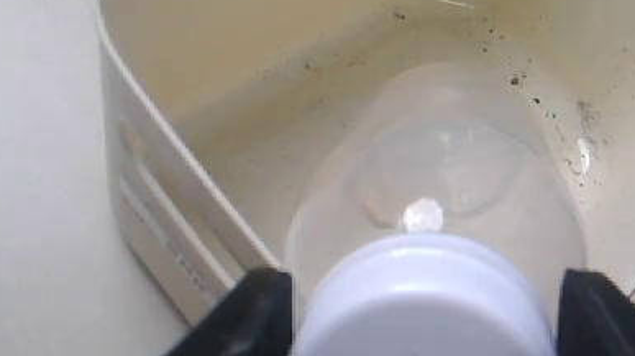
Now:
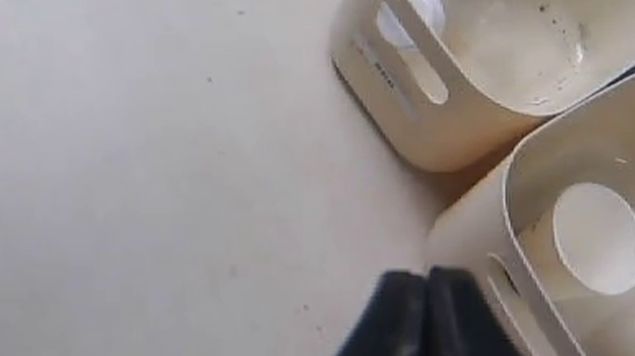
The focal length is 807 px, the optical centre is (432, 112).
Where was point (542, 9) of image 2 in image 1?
[515, 81]
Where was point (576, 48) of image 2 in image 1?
[578, 143]
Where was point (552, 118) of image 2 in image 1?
out of view
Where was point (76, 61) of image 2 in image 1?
out of view
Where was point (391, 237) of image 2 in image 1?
out of view
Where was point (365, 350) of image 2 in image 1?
on the gripper
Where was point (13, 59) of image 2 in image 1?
out of view
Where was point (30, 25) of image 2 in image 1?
out of view
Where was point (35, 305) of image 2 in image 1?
out of view
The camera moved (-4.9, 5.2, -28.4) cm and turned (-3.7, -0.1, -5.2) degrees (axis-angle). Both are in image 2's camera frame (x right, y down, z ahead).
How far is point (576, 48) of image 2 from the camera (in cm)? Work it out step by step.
Match in image 1: (578, 143)
Lens distortion: small
Corrected for the turn = (578, 143) rotated by (3.7, 0.1, 5.2) degrees = (578, 104)
Parallax in y = 104 - 48 = 56 px
Pixels from centre = 104 - 112 = -8 px
Depth = (focal length * move down - pixels from centre * move ahead) / parallax = (807 * 5.2 - (-8) * (-28.4)) / 56 = (4196.4 - 227.2) / 56 = 3969.2 / 56 = 70.9 cm
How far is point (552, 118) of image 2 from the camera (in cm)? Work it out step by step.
Match in image 1: out of view, so can't triangulate
Depth by eye ~ 49.2 cm
